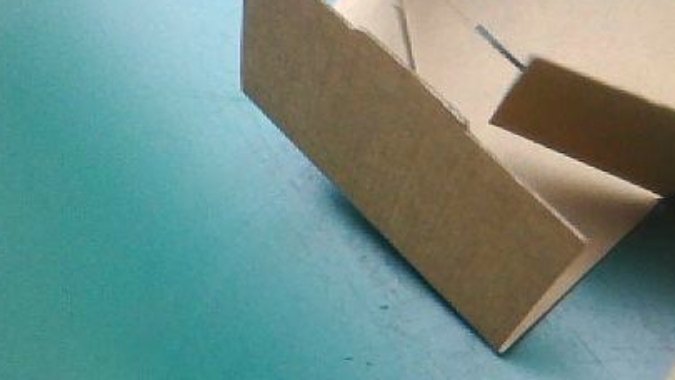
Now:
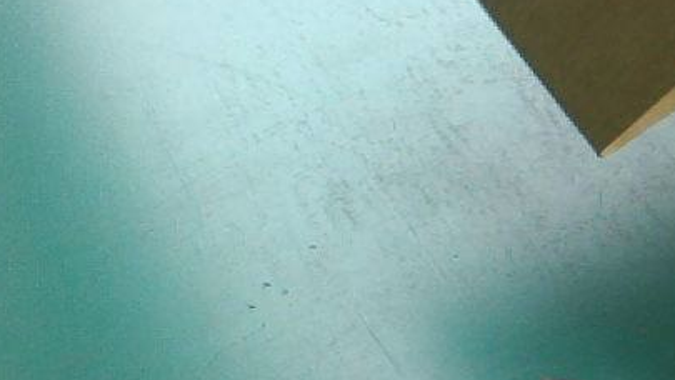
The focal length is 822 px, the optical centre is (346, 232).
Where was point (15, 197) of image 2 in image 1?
[79, 298]
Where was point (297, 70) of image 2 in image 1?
hidden
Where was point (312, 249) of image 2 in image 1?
[385, 311]
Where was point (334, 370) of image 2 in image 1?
out of view
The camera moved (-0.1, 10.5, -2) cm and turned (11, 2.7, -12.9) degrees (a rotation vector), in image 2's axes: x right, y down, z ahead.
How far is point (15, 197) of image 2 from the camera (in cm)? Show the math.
In image 1: (79, 298)
Lens distortion: small
Without the rotation = (79, 298) rotated by (-11, -2.7, 12.9) degrees = (1, 393)
Shift in y = 393 - 197 = 196 px
Pixels from centre = 393 - 232 = 161 px
Depth = (focal length * move down - pixels from centre * move ahead) / shift = (822 * 10.5 - 161 * (-2)) / 196 = (8631 - (-322)) / 196 = 8953 / 196 = 45.7 cm
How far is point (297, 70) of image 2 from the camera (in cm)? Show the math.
In image 1: hidden, so can't triangulate
Depth by eye: about 50.2 cm
